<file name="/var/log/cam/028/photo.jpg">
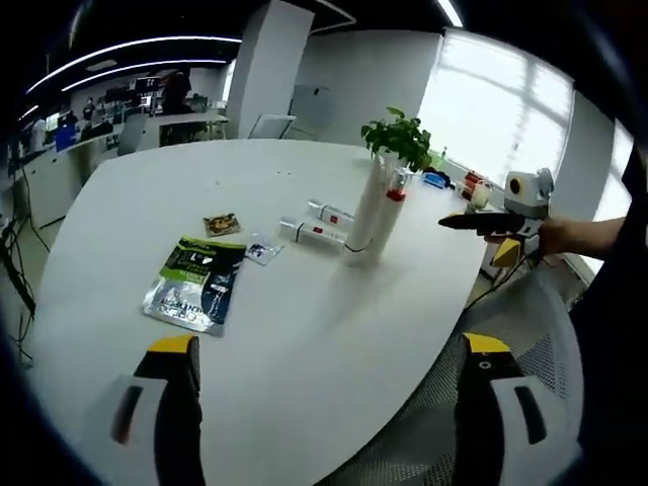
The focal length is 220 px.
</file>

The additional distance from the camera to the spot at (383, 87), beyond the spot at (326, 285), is 192.2 cm.
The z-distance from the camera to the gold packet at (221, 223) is 36.3 cm.
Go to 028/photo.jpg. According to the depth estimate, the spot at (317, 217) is 46.2 cm from the camera.
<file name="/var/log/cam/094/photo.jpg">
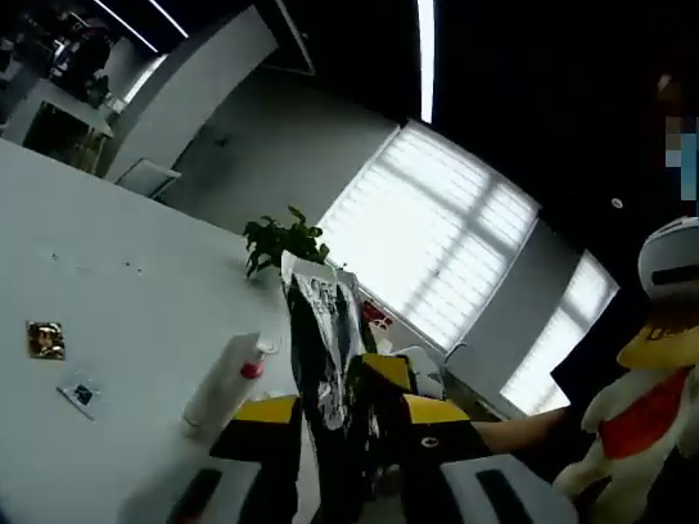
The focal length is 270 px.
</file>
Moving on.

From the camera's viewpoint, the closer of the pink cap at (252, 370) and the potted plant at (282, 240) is the pink cap.
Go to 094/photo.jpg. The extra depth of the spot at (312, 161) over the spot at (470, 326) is 54.1 cm.
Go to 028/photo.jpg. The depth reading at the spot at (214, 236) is 32.9 cm.
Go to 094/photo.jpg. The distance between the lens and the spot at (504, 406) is 207.1 cm.
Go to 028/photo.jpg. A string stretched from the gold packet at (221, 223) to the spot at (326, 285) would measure 22.7 cm.
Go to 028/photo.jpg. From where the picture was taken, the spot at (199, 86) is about 355.0 cm away.
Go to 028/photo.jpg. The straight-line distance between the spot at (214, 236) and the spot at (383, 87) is 293.5 cm.
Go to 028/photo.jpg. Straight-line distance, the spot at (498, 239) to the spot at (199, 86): 618.3 cm.
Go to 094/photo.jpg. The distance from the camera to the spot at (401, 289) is 251.3 cm.
